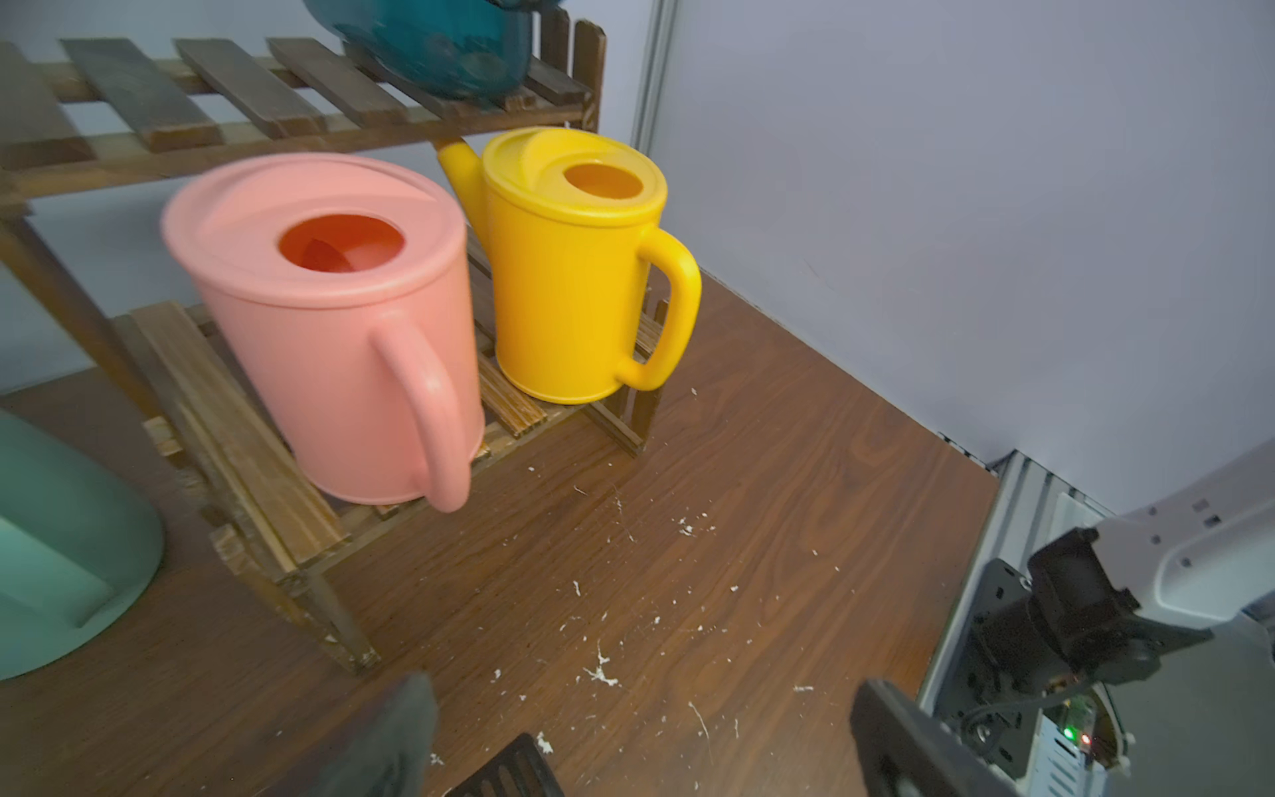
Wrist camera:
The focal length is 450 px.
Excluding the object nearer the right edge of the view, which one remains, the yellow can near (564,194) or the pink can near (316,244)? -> The pink can.
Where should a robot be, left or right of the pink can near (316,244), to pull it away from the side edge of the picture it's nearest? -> Right.
